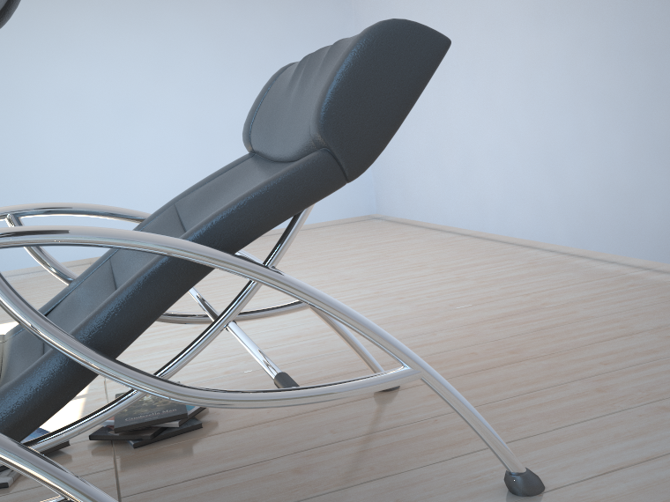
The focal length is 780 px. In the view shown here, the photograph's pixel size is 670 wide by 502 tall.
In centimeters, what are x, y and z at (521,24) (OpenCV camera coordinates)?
(98, -120, 404)

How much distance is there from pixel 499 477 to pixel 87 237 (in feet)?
3.19

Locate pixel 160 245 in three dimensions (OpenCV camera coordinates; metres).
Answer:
(-0.29, -0.01, 1.30)

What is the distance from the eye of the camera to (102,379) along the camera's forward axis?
2787mm

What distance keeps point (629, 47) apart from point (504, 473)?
2.29 m

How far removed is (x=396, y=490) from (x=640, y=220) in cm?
223

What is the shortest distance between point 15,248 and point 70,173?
2.18 ft

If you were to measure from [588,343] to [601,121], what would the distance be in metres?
1.46

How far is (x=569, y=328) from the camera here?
266cm

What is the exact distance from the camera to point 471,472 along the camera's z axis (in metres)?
1.69

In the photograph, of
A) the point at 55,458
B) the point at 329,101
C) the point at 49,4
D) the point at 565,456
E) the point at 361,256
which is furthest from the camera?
the point at 49,4

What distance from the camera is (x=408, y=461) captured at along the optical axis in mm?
1785

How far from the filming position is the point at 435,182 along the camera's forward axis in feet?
17.6

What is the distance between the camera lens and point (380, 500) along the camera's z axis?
63.8 inches

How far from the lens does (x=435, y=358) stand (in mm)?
2528

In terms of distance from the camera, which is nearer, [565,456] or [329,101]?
[329,101]

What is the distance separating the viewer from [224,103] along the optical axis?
20.1 feet

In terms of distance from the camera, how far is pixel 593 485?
156cm

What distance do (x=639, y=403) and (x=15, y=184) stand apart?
495cm

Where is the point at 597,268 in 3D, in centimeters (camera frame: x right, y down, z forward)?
(121, 8, 357)

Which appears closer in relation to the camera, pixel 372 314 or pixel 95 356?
pixel 95 356

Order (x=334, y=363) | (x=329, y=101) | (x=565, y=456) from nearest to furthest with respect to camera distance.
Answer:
(x=329, y=101), (x=565, y=456), (x=334, y=363)

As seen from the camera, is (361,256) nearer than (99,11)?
Yes
